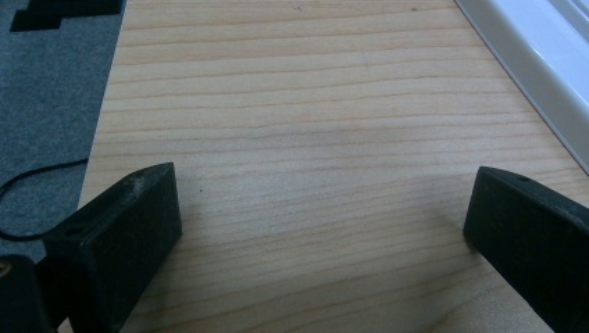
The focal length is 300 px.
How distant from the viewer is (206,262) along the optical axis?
91 mm

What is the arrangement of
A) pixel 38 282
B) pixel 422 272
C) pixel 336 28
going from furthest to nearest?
pixel 336 28, pixel 422 272, pixel 38 282

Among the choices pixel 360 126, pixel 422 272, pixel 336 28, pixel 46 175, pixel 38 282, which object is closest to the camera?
pixel 38 282

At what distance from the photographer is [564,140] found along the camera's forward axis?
110mm

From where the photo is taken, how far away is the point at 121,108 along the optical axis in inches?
4.54

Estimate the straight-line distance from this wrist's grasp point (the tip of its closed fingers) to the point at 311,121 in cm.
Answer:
2.4

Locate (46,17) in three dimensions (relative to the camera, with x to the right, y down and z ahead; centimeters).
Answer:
(-82.7, -50.0, 100.2)

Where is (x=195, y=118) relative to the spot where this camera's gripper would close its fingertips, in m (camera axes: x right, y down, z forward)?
(-0.048, -0.025, 0.001)

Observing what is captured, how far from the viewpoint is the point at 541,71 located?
114 mm

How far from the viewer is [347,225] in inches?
3.80

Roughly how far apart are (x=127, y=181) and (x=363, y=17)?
12.1cm

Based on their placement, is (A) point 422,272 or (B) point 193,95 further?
(B) point 193,95

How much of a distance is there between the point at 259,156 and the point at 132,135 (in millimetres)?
48

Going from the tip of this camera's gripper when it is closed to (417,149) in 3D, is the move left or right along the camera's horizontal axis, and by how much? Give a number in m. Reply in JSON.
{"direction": "right", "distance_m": 0.034}

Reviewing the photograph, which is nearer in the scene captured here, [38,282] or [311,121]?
[38,282]

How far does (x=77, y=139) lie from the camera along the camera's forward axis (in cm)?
80.1

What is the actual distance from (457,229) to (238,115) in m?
0.086

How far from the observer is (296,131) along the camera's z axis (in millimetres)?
111

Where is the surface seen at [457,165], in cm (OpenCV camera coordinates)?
(5.8, 0.0, 10.6)

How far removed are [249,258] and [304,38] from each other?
9.5 centimetres

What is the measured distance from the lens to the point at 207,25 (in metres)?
0.134

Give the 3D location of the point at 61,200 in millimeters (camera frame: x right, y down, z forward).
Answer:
(-566, 84, 729)

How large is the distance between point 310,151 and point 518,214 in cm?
6.3

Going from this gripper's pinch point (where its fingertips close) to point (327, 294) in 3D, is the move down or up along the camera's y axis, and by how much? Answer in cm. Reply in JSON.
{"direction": "down", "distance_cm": 3.1}

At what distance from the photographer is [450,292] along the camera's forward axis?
0.088m

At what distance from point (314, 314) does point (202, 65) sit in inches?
4.02
